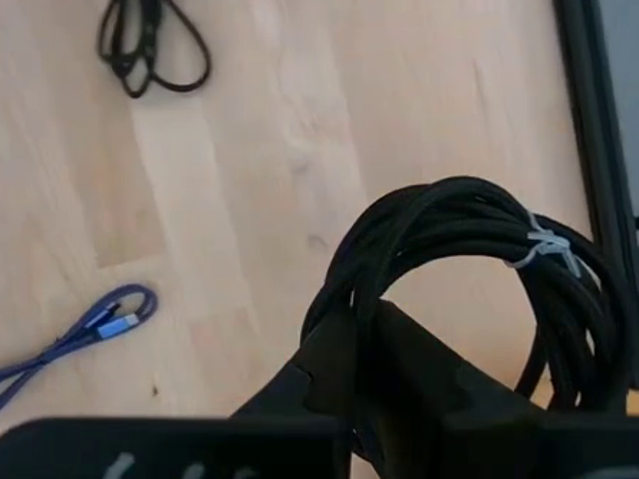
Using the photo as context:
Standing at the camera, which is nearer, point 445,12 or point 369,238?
point 369,238

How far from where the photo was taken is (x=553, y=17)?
0.324m

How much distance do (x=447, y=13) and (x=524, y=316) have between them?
0.220m

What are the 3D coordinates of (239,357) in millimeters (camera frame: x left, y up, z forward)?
(56, -82, 320)

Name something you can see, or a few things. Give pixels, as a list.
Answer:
- black coiled cable (465,268)

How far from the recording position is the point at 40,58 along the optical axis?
11.47 inches

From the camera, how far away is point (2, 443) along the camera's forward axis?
35mm

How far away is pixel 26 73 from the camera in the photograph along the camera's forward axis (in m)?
0.291

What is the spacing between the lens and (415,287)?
1.079 ft

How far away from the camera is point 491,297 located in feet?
1.100

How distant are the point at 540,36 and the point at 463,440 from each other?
348 mm

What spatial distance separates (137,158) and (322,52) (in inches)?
5.60

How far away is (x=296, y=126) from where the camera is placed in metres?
0.312

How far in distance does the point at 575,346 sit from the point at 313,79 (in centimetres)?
24.7

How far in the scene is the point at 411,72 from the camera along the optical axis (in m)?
0.317

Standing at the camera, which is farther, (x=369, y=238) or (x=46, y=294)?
(x=46, y=294)

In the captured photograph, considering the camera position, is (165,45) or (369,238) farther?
(165,45)

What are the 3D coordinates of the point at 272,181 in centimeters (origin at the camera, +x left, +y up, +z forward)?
(3.2, 3.9, 31.3)
